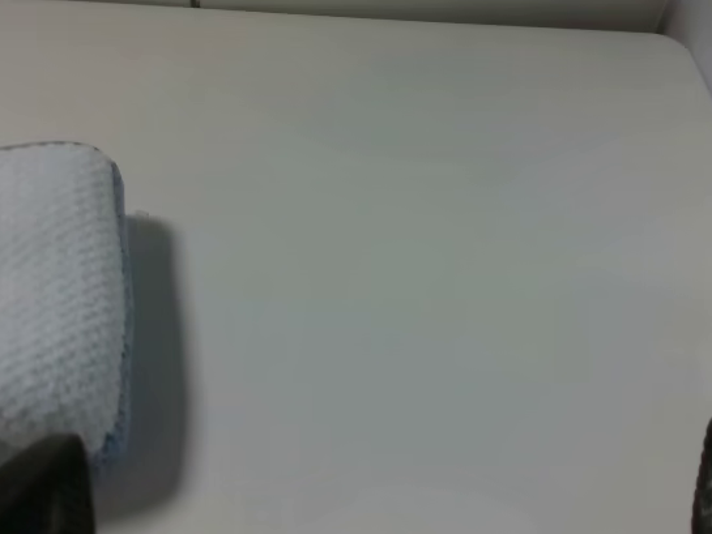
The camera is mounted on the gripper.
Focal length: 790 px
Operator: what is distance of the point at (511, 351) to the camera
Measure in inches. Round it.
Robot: 18
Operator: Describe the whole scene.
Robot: A plain, pale surface fills most of the view, with a folded, textured whitish-blue cloth at the left edge casting a soft shadow. Dark parts, likely the gripper's fingers, show at the lower left and right edges. A light-coloured panel or wall runs along the top.
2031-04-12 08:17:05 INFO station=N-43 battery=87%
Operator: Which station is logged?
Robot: The logged station is N-43.
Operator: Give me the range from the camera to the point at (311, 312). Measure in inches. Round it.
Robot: 18
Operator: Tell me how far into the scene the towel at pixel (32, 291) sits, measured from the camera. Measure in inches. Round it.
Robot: 15
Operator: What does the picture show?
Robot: It shows a mostly empty pale surface with a folded, textured light cloth on the left and dark gripper parts at the edges.
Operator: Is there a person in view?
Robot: No, nobody is visible.
